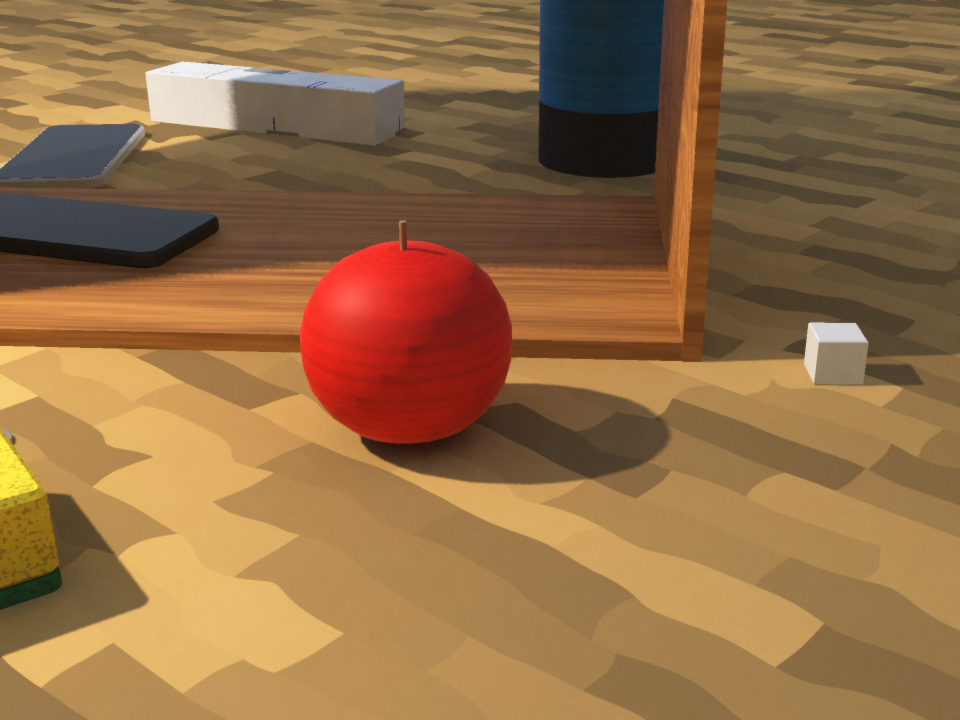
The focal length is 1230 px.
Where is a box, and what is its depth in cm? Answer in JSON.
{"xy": [278, 102], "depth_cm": 86.2}
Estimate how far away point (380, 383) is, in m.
0.409
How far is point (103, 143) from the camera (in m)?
0.823
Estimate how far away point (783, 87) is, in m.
1.009
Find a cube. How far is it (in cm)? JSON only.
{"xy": [835, 353], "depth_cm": 48.3}
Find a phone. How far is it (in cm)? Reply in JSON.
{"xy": [71, 156], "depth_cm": 79.2}
